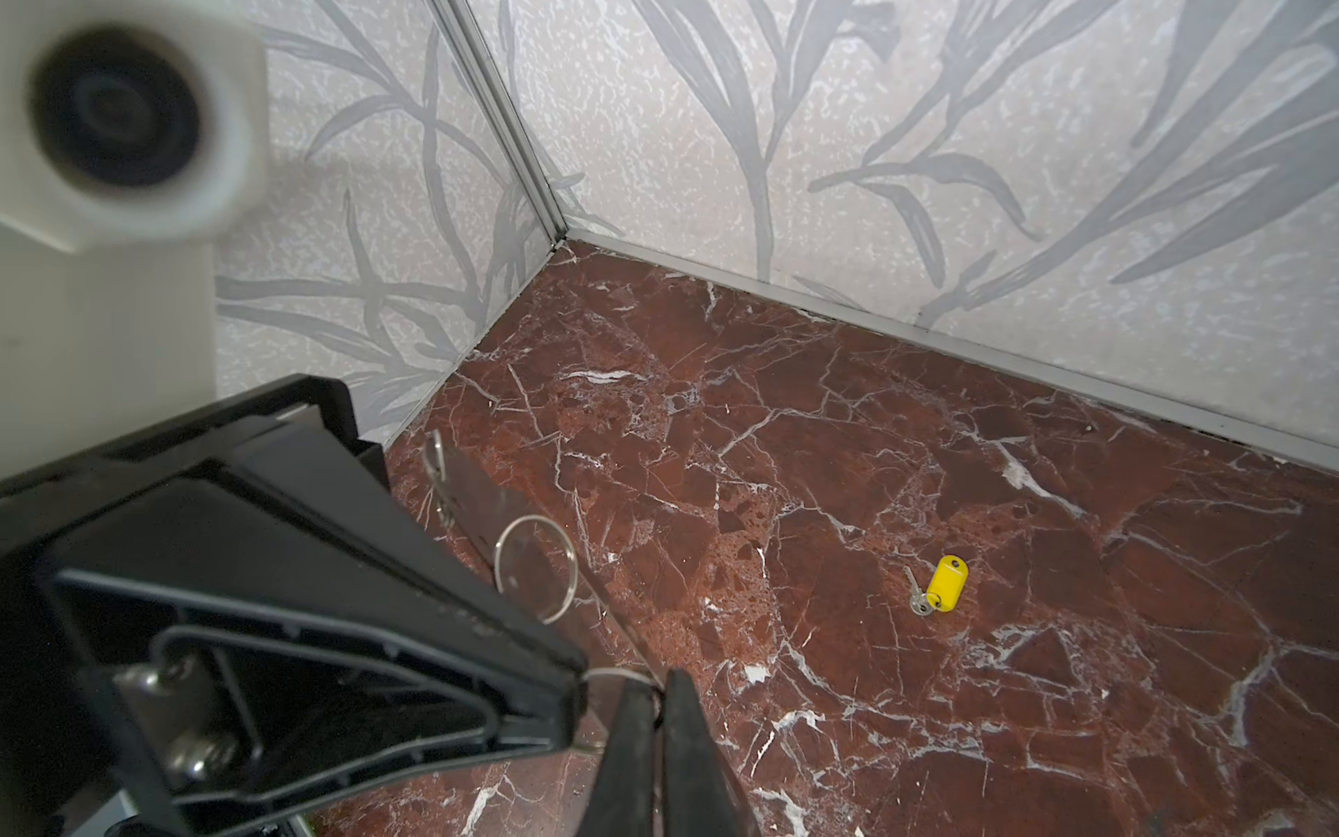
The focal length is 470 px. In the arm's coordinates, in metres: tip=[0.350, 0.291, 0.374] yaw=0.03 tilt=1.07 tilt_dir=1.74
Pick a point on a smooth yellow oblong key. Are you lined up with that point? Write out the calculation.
Smooth yellow oblong key: pixel (947, 581)
Spot straight below the gripper: (760, 740)
Offset right in the picture ≈ 0.173 m
Offset up in the picture ≈ 0.106 m
Picture right, in the arm's axes = (cos(yaw), sin(yaw)) = (cos(0.03), sin(0.03)) = (1.000, 0.030)
Picture up, in the arm's axes = (-sin(yaw), cos(yaw)) = (-0.030, 1.000)
Move = offset right * picture right + offset up * picture up = 0.173 * (1.000, 0.030) + 0.106 * (-0.030, 1.000) = (0.170, 0.111) m
Target = tip + move = (0.350, 0.291) + (0.170, 0.111) = (0.520, 0.402) m
Length of the move = sqrt(0.170^2 + 0.111^2) = 0.203 m
Lined up (within 0.02 m)? 0.203 >= 0.02, so no
